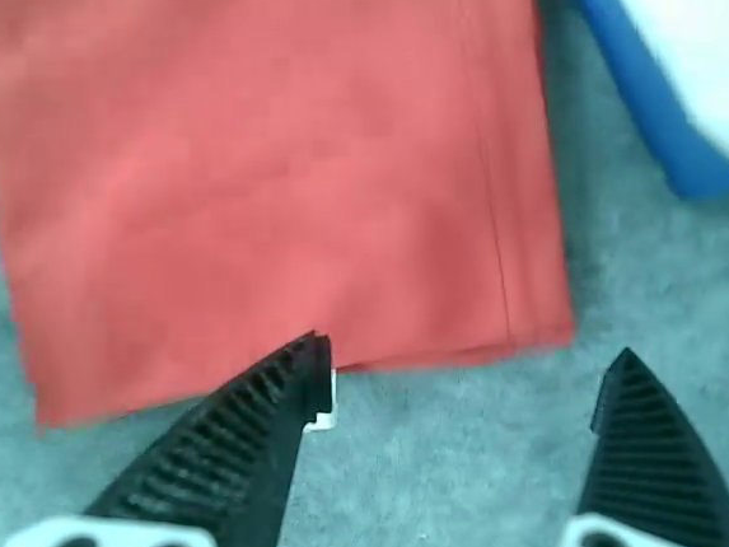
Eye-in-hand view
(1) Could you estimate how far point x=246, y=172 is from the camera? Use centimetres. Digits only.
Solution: 17.8
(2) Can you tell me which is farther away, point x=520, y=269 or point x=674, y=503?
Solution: point x=520, y=269
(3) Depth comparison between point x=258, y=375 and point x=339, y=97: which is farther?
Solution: point x=339, y=97
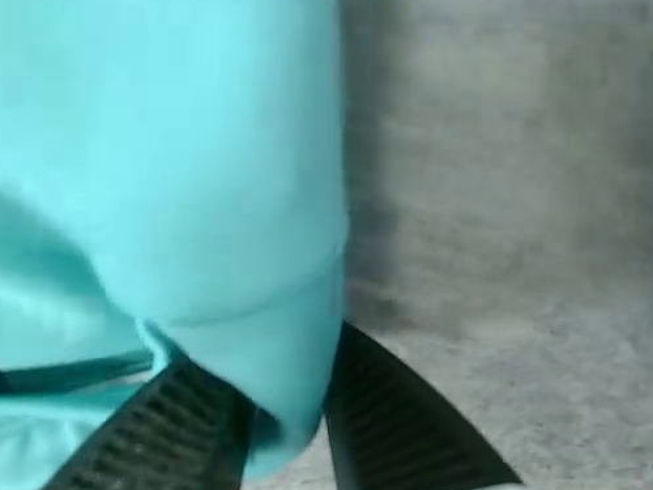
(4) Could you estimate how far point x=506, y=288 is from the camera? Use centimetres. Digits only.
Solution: 11.1
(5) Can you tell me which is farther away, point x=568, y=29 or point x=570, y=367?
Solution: point x=570, y=367
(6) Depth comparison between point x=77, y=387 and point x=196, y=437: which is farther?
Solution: point x=77, y=387
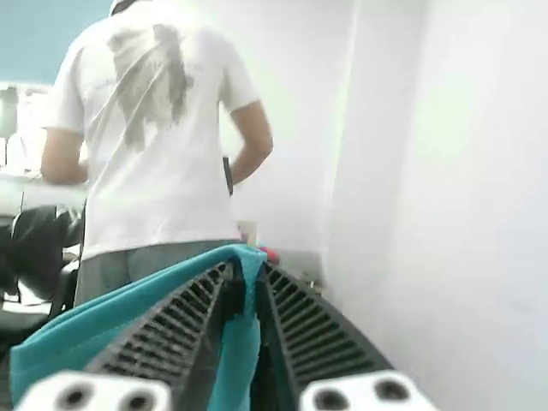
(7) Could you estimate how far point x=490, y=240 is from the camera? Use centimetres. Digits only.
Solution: 117.0
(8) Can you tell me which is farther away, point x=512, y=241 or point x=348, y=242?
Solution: point x=348, y=242
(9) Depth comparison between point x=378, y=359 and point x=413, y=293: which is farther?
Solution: point x=413, y=293
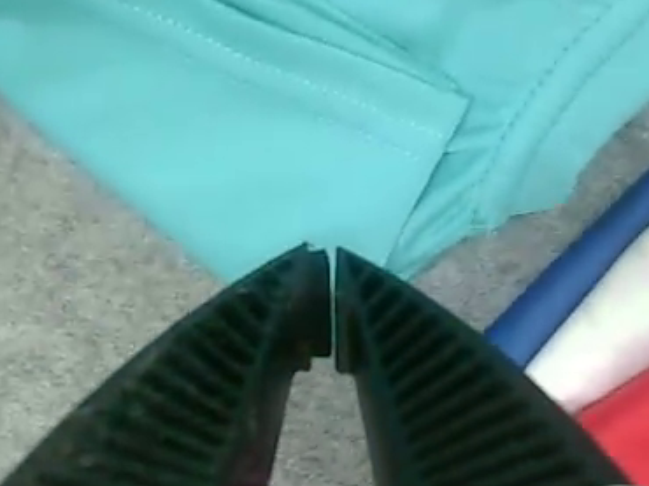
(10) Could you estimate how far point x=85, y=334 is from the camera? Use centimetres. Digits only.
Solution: 23.1
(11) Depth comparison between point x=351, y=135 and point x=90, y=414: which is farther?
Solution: point x=351, y=135
